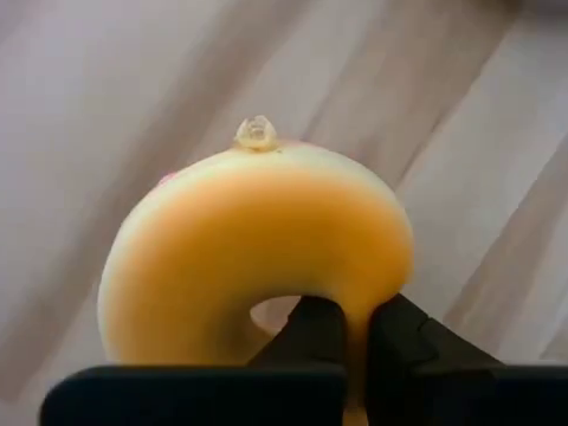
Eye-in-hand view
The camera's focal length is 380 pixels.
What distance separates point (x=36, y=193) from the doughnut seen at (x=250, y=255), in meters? ~0.096 meters
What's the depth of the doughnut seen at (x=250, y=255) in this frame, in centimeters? ~7.3 centimeters
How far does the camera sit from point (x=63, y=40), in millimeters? ~128 millimeters
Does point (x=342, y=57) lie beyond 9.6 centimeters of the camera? yes
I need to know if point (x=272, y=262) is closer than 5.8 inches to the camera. yes
